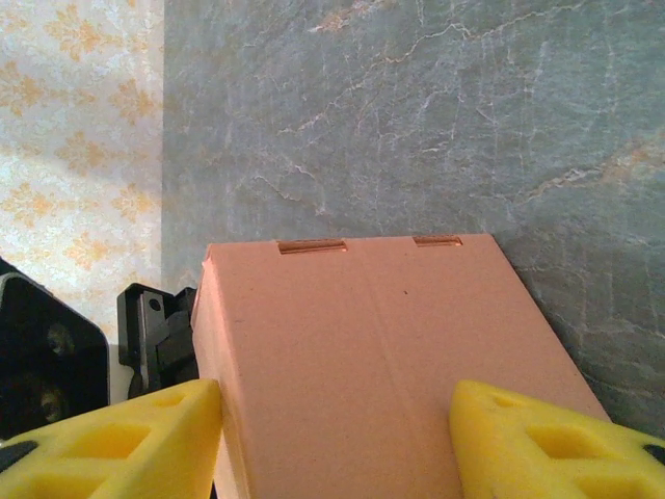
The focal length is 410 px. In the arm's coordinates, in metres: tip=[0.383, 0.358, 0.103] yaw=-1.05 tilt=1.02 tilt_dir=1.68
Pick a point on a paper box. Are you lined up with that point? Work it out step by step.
Paper box: pixel (364, 343)
Where the gripper would land if it went straight down: (338, 399)
Error right in the picture ≈ 0.001 m
Error up in the picture ≈ 0.011 m
Picture right, in the arm's axes = (cos(yaw), sin(yaw)) = (cos(-1.05), sin(-1.05)) = (0.498, -0.867)
Picture up, in the arm's axes = (-sin(yaw), cos(yaw)) = (0.867, 0.498)
Move = error right × picture right + error up × picture up = 0.001 × (0.498, -0.867) + 0.011 × (0.867, 0.498) = (0.010, 0.005) m
Goal = tip + move = (0.383, 0.358) + (0.010, 0.005) = (0.393, 0.363) m
Distance to move = √(0.010² + 0.005²) = 0.011 m
Lined up (within 0.02 m)? 0.011 < 0.02, so yes
